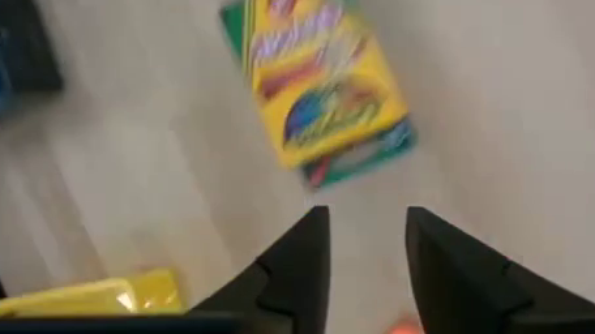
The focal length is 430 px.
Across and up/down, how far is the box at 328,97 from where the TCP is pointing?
left 1.4 centimeters and up 0.7 centimeters
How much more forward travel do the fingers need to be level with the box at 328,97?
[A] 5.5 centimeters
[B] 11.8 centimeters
[B] 11.8 centimeters
